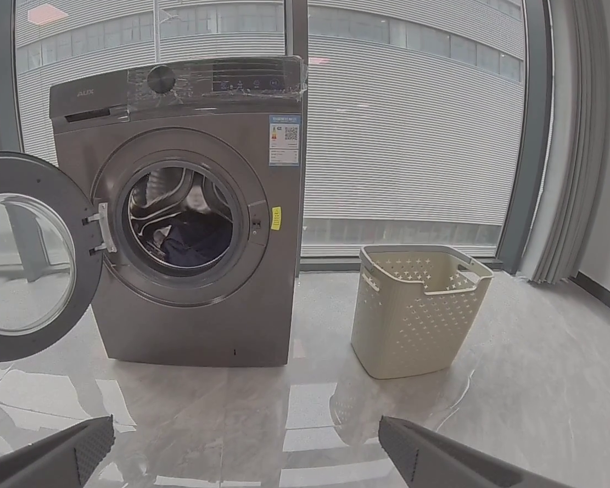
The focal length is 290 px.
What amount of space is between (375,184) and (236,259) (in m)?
1.06

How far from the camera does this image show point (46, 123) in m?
1.03

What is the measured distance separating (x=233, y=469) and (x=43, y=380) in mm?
678

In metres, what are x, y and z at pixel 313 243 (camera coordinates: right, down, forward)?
(0.046, -0.005, 1.586)

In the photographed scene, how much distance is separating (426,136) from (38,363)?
6.576 ft

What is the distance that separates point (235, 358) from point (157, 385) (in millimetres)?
253

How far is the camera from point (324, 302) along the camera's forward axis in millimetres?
1245

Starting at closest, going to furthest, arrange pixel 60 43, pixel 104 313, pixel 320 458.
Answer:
pixel 320 458 → pixel 104 313 → pixel 60 43

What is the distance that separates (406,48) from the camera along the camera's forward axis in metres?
1.28

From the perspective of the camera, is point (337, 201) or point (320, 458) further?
point (337, 201)

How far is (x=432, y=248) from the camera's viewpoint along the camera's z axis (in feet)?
3.27

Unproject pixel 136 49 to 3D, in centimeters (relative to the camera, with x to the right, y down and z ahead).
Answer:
(-72.3, -94.0, 104.2)

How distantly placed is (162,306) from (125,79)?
0.57 metres

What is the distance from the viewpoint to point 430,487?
0.07 m

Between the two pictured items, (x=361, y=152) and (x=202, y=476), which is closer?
(x=202, y=476)

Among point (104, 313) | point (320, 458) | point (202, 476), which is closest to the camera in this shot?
point (202, 476)

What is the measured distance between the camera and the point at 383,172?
4.955ft

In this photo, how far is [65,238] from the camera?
48.3 centimetres

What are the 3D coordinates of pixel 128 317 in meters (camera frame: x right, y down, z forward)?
(-0.498, 0.205, 0.688)

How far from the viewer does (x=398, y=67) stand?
130.5 cm

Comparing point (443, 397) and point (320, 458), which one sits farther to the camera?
point (443, 397)

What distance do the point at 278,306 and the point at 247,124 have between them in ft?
1.50

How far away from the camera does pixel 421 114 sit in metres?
1.42
